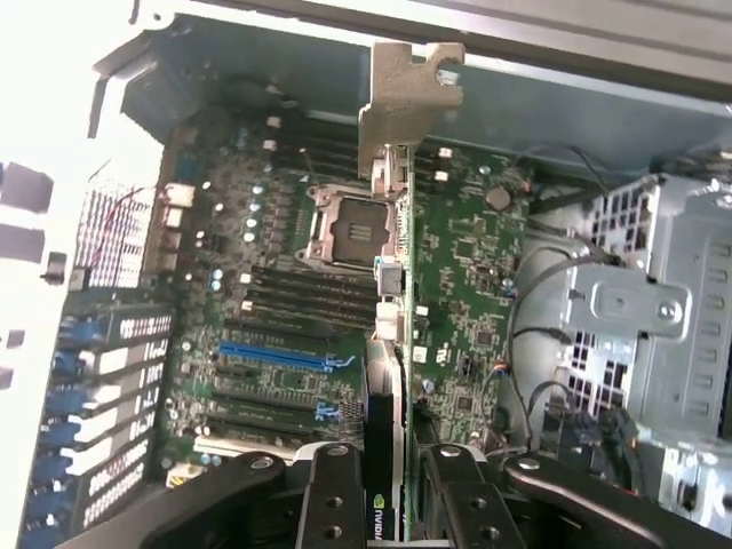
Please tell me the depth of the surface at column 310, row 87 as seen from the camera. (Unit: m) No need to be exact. Roughly 0.34 meters.
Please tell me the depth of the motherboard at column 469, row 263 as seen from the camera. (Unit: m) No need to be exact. Roughly 0.39 meters.
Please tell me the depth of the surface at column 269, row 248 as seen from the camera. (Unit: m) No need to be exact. Roughly 0.39 meters.
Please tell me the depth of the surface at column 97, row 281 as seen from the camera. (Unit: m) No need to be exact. Roughly 0.29 meters.
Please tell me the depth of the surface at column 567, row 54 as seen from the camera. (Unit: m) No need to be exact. Roughly 0.25 meters.
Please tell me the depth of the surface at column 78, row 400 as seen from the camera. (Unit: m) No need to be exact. Roughly 0.27 meters.
